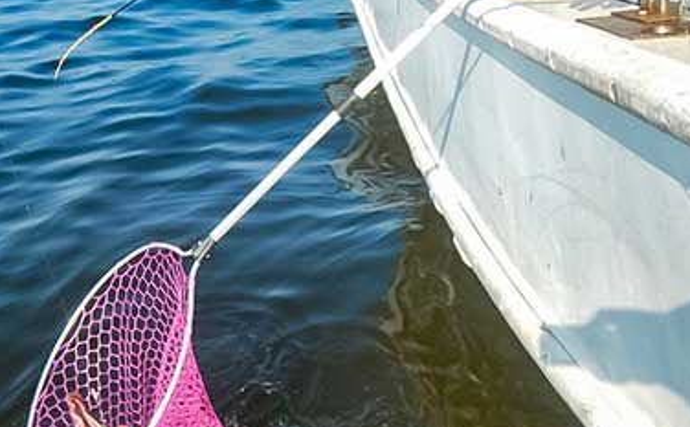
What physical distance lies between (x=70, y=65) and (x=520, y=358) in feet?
21.9

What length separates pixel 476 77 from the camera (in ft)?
10.8

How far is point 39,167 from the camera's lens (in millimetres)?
6256

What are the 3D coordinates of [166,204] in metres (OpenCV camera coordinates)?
(-1.06, -0.05, 5.52)

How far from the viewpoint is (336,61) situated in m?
8.33

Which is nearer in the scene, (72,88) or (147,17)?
(72,88)

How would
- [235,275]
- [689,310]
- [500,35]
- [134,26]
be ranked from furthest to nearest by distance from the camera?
[134,26] > [235,275] > [500,35] > [689,310]

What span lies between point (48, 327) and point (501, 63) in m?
2.46

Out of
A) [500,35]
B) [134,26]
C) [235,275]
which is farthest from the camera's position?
[134,26]

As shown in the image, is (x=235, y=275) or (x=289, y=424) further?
(x=235, y=275)

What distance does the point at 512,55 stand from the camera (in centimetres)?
280

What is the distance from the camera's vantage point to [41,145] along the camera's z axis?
264 inches

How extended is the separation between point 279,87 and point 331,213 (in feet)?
8.82

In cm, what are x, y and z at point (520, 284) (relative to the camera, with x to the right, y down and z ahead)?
(59, 24, 322)

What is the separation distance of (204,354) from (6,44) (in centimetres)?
740

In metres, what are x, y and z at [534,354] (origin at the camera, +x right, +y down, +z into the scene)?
(0.61, 0.46, 3.06)

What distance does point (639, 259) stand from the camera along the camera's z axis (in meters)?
2.27

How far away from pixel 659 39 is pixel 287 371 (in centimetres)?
208

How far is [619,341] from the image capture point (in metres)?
2.49

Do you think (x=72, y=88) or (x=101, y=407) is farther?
(x=72, y=88)

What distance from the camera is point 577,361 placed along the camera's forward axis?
2.78 metres

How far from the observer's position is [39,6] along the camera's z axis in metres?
12.6

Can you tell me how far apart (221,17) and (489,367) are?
26.5 ft
